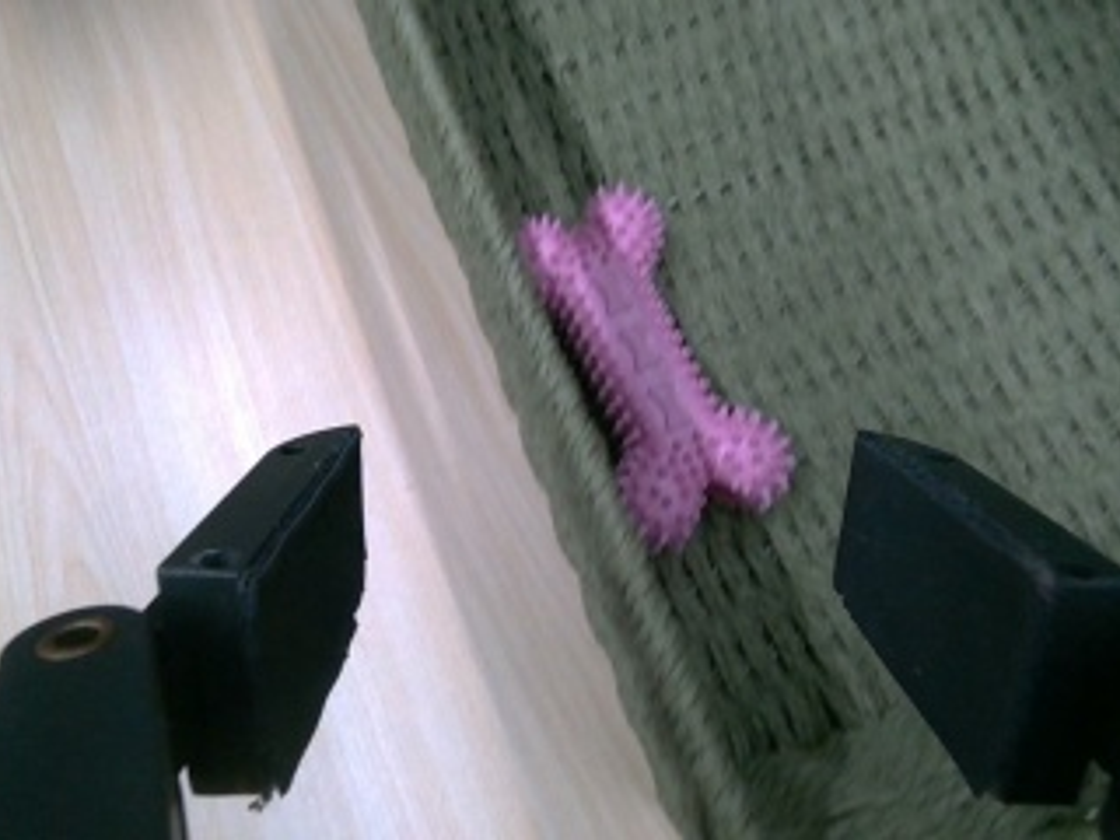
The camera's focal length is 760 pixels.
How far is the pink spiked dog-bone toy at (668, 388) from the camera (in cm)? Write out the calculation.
Real size ≈ 10.2 cm
Opposite edges: (587, 213), (719, 499)
Apparent size = √((719 − 587)² + (499 − 213)²) = 315 px
Depth = focal length × real size / apparent size = 760 × 10.2 / 315 = 24.6 cm
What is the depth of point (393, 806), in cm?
23.8
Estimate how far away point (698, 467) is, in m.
0.23
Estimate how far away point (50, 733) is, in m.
0.05
